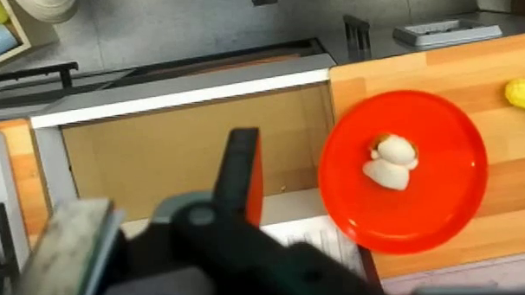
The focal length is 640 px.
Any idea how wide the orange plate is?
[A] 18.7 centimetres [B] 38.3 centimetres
[A] 18.7 centimetres
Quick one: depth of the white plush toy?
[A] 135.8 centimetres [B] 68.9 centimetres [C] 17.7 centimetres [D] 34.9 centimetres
[B] 68.9 centimetres
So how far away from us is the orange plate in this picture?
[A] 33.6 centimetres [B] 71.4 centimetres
[B] 71.4 centimetres
